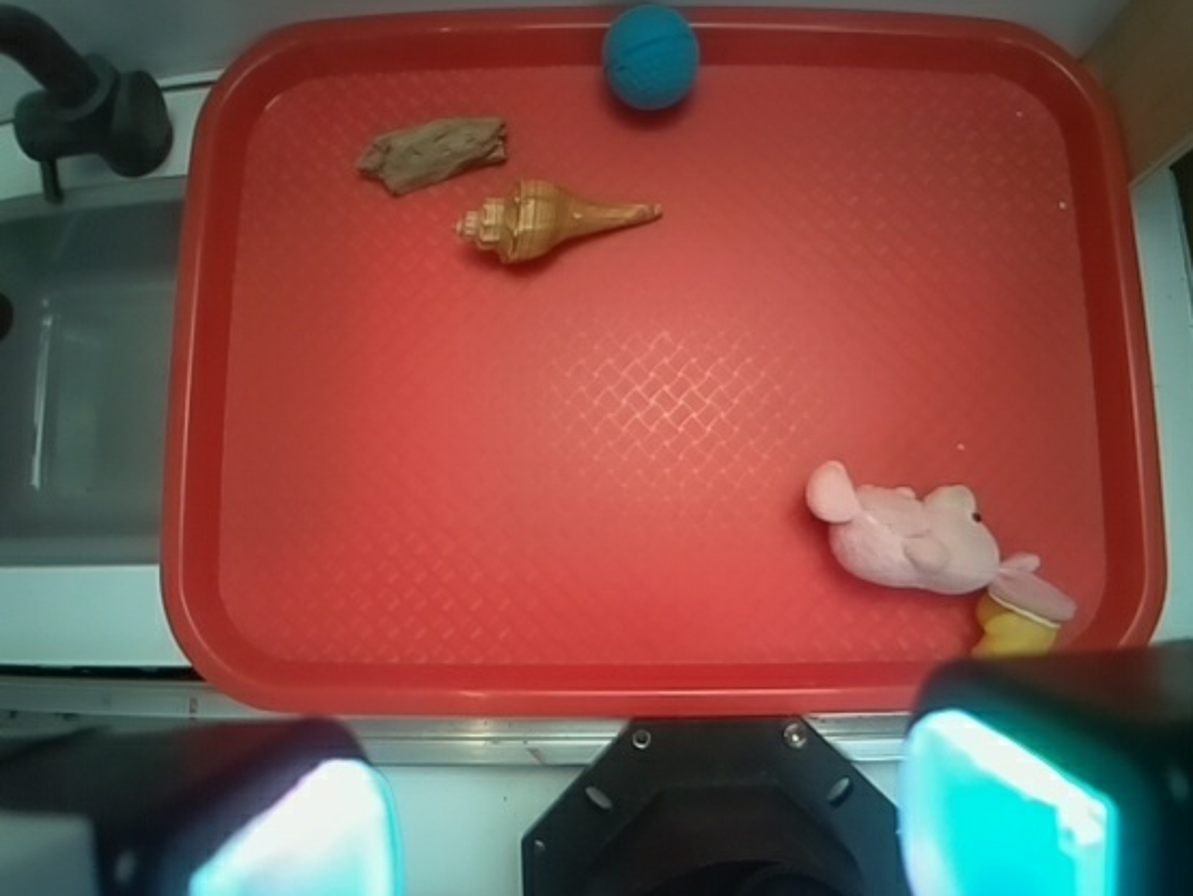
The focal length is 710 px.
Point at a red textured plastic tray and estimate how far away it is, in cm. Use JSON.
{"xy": [649, 612], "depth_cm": 31.0}
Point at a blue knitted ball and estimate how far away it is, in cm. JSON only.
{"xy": [651, 59], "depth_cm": 30.7}
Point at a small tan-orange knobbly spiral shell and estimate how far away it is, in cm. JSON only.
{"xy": [550, 216], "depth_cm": 31.0}
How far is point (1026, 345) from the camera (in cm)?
32.4
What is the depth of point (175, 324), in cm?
30.6
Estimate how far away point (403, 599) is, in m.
0.31
